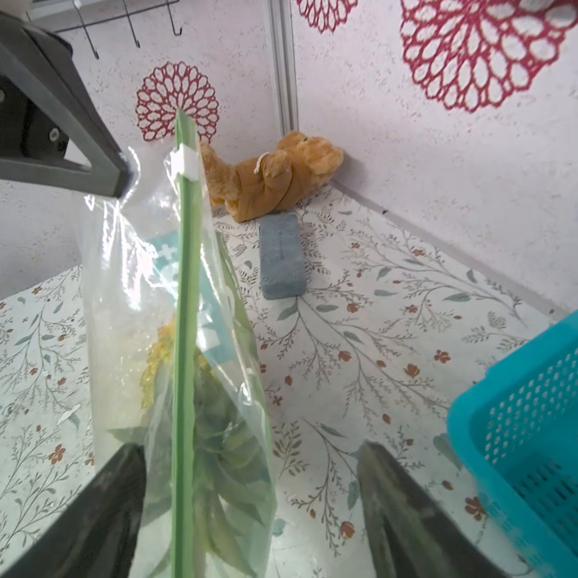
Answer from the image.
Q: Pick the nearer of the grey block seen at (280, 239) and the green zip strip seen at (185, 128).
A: green zip strip
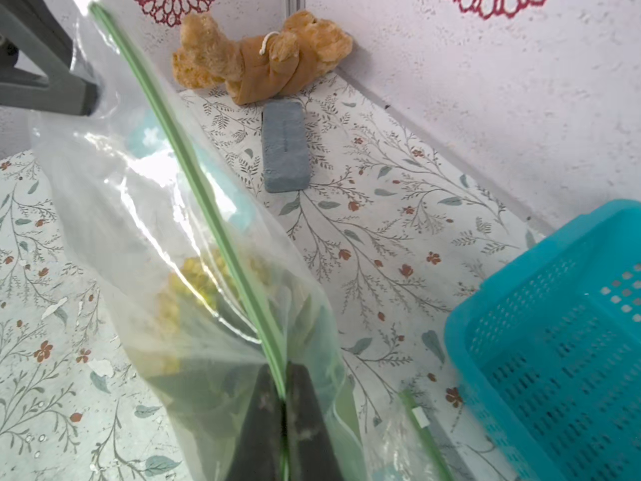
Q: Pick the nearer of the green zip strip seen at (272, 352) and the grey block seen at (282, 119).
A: green zip strip
